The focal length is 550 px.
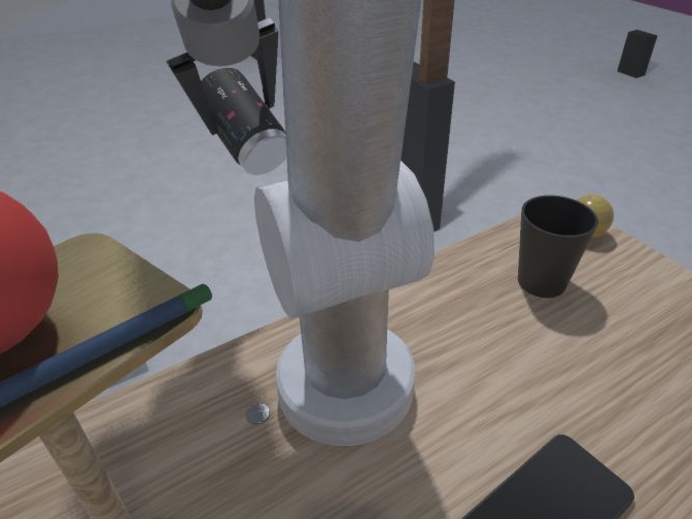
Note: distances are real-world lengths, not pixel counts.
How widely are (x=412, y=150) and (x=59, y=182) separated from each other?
155.4 cm

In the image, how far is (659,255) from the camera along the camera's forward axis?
685 mm

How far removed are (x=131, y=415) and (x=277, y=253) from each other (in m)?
0.247

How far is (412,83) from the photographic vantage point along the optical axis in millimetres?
1774

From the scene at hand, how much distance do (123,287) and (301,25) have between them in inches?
6.27

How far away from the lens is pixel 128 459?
1.591 feet

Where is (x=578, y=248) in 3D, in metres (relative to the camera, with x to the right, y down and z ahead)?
(0.248, -0.012, 0.574)

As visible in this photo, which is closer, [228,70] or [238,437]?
[238,437]

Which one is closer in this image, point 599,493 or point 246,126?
point 599,493

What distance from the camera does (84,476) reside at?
31.7cm

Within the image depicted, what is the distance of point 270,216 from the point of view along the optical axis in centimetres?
37.9

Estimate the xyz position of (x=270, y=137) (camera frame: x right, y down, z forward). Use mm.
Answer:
(-89, -144, 656)

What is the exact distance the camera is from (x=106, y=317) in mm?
269

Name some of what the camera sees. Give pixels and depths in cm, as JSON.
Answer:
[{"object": "coin", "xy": [257, 414], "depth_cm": 51.4}, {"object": "jar", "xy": [244, 122], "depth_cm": 66.0}, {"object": "cup", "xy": [549, 250], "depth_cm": 57.8}]

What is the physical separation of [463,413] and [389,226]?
0.226 metres

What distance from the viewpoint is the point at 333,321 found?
427 mm

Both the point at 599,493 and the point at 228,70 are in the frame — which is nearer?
the point at 599,493

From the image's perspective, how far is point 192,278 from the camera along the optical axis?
192.5 cm
